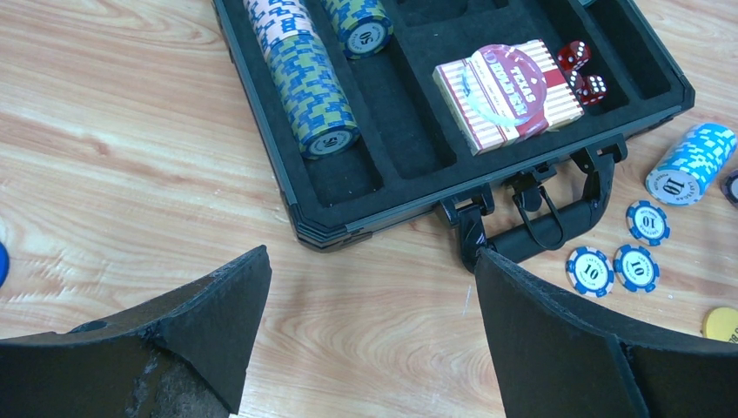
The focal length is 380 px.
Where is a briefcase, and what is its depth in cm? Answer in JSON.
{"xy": [383, 216], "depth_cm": 22.2}
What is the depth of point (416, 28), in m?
0.268
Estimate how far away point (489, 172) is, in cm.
24.2
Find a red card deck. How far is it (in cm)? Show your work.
Position in the image: (452, 91)
Edges: (492, 44), (530, 136)
Span in pixels = sqrt((530 - 492)**2 + (136 - 44)**2) = 100 px
True span ~ 6.9 cm
Depth = focal length * true span / span in pixels = 380 * 6.9 / 100 = 26.2 cm
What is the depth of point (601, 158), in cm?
27.1
